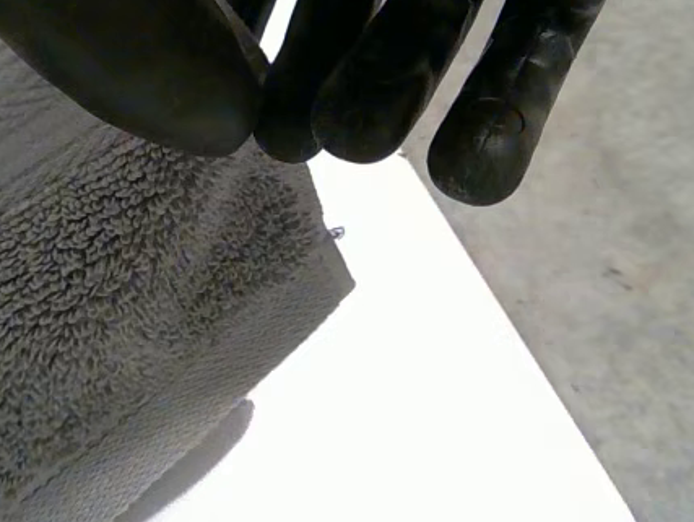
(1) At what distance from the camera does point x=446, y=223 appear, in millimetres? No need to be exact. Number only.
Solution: 665
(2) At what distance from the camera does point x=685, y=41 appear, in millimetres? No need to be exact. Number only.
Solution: 542
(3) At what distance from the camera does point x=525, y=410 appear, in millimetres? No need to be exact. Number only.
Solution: 598
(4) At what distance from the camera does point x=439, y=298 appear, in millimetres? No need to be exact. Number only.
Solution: 584
